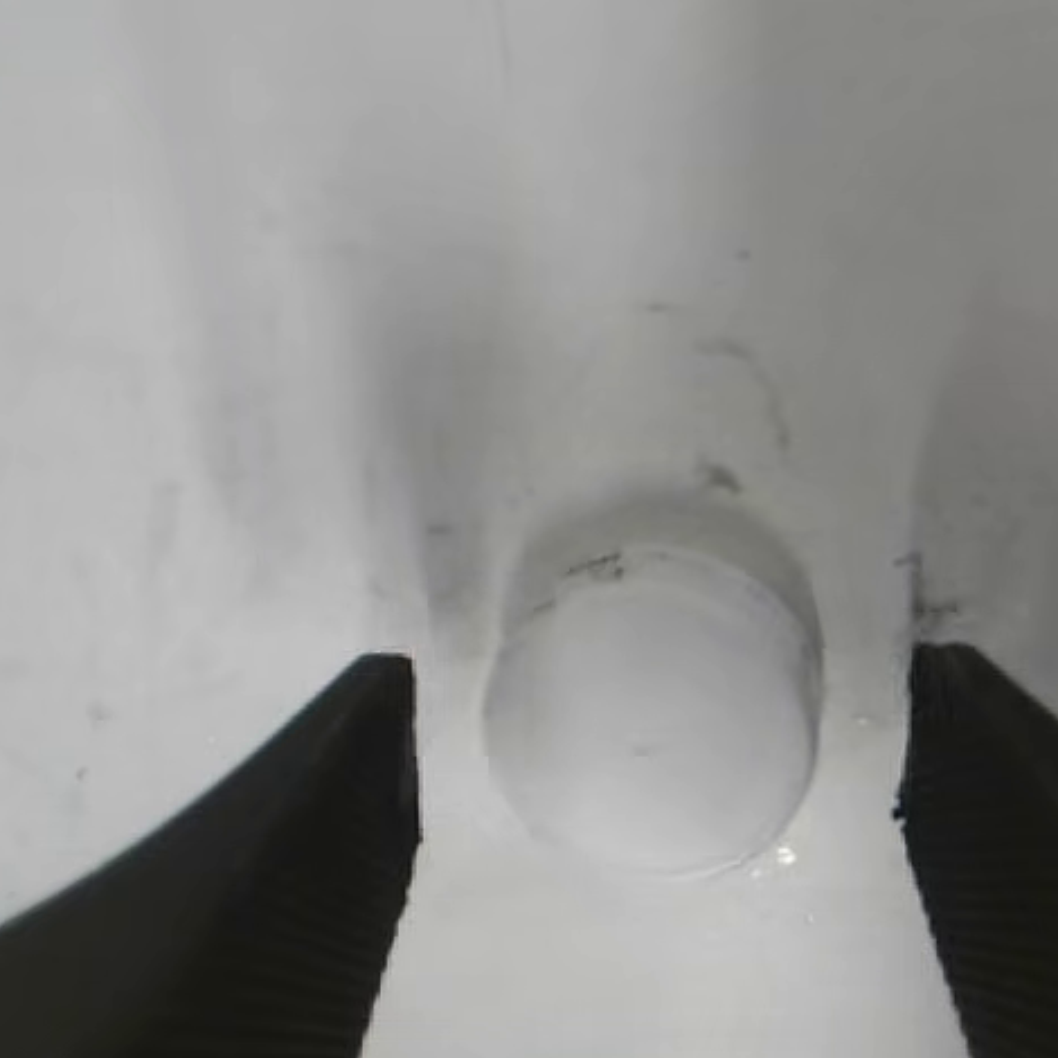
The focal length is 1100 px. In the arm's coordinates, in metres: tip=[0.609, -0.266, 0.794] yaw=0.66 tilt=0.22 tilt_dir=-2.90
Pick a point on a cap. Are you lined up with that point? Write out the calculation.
Cap: pixel (651, 716)
Where the gripper would land: (669, 712)
Error right in the picture ≈ -0.002 m
Error up in the picture ≈ -0.001 m
Picture right, in the arm's axes = (cos(yaw), sin(yaw)) = (cos(0.66), sin(0.66)) = (0.790, 0.613)
Picture up, in the arm's axes = (-sin(yaw), cos(yaw)) = (-0.613, 0.790)
Move = error right × picture right + error up × picture up = -0.002 × (0.790, 0.613) + (-0.001) × (-0.613, 0.790) = (-0.001, -0.002) m
Goal = tip + move = (0.609, -0.266) + (-0.001, -0.002) = (0.608, -0.268) m
Length of the move = √((-0.001)² + (-0.002)²) = 0.002 m
Lined up (within 0.02 m)? 0.002 < 0.02, so yes
